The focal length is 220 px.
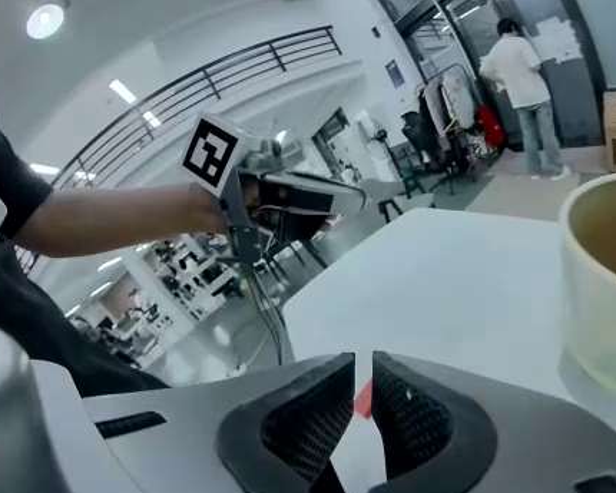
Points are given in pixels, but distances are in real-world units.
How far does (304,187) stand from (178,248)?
4117 mm

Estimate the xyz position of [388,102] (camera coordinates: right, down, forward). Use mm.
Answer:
(1440, -2828, 3546)

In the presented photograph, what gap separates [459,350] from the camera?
0.238m

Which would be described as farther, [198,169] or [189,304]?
[189,304]

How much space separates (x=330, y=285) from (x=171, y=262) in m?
3.880

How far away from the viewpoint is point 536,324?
0.180 m

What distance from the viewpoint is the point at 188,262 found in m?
3.724

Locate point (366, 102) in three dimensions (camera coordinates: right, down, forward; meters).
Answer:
(1.121, -3.141, 4.076)

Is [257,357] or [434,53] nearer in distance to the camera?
[257,357]

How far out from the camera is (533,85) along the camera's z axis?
98.0 cm

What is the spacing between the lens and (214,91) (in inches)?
126.43

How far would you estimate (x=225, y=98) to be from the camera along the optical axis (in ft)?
10.042

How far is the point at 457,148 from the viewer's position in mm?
2436

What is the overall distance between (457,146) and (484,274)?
3121 millimetres

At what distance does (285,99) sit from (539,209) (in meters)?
3.858

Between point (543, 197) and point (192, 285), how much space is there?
5.018 meters

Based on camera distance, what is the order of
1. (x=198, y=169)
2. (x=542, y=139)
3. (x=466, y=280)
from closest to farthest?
(x=198, y=169) < (x=466, y=280) < (x=542, y=139)

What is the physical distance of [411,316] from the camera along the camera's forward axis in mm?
349

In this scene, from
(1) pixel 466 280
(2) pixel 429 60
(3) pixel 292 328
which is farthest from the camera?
(2) pixel 429 60

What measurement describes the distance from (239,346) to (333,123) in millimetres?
4930

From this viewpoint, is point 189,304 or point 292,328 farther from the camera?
point 189,304

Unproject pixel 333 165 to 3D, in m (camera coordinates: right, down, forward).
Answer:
(0.570, -2.008, 5.173)

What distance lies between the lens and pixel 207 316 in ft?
12.964
